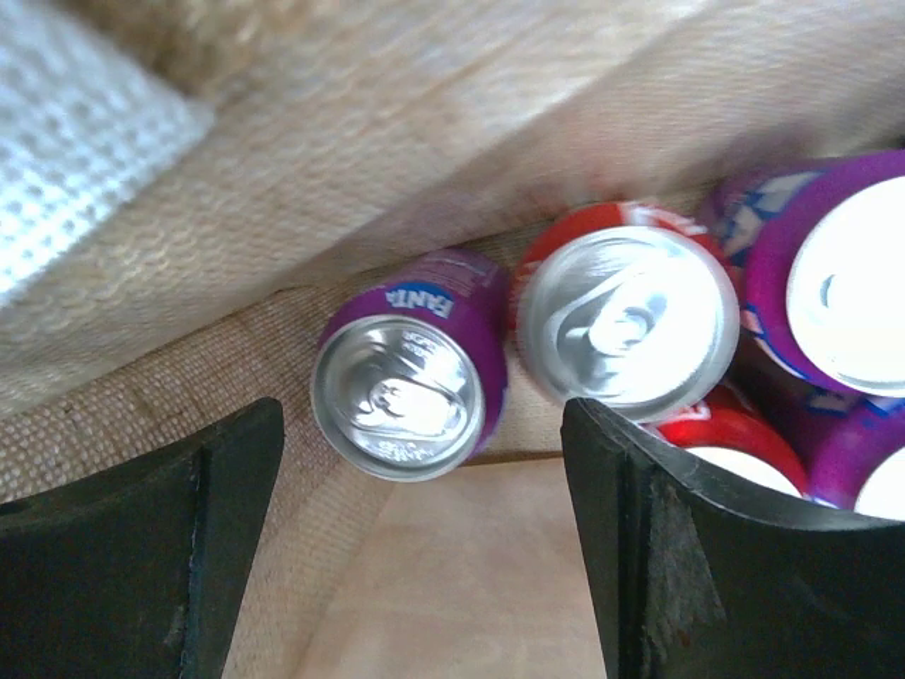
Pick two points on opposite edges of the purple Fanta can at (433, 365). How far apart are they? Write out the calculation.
Real size ≈ 5.9 cm
Edge pixels: (316, 364), (507, 366)
Apparent size = √((507 - 316)² + (366 - 364)²) = 191 px
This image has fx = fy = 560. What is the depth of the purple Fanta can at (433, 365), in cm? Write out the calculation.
Depth = focal length × real size / apparent size = 560 × 5.9 / 191 = 17.3 cm
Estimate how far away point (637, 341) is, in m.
0.150
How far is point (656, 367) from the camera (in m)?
0.152
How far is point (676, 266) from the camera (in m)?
0.143
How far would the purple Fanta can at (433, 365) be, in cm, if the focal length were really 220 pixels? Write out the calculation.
Depth = focal length × real size / apparent size = 220 × 5.9 / 191 = 6.8 cm
